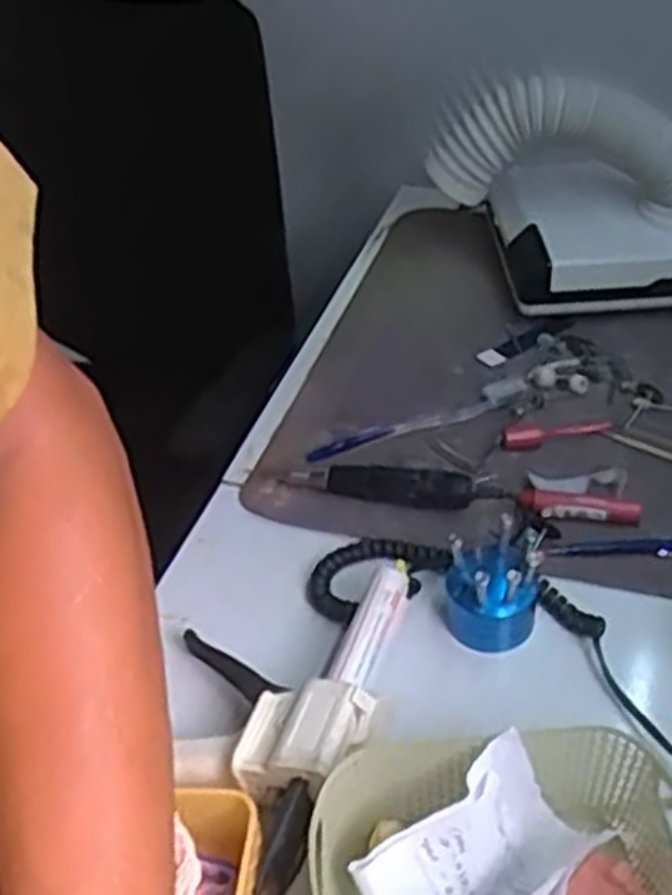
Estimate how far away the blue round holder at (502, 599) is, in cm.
62.5
